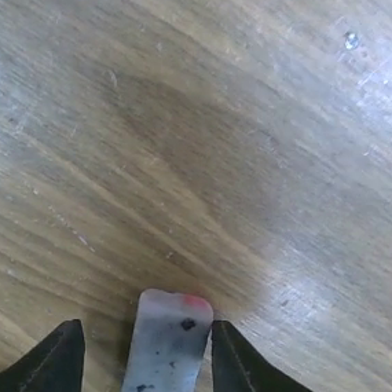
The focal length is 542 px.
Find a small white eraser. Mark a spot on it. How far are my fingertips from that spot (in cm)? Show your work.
Where the fingertips would meet: pixel (145, 334), depth ≈ 14.9 cm
Small white eraser: pixel (161, 377), depth ≈ 15.2 cm
Ahead = object depth - fingertip depth = 15.2 - 14.9 = 0.3 cm
Right of the fingertips ≈ 0.4 cm
Down from the fingertips ≈ 1.3 cm
Straight-line distance = √(ahead² + right² + down²) = √(0.3² + 0.4² + 1.3²) = 1.4 cm
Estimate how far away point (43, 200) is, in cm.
14.3
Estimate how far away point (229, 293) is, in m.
0.15
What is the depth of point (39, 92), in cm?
13.1
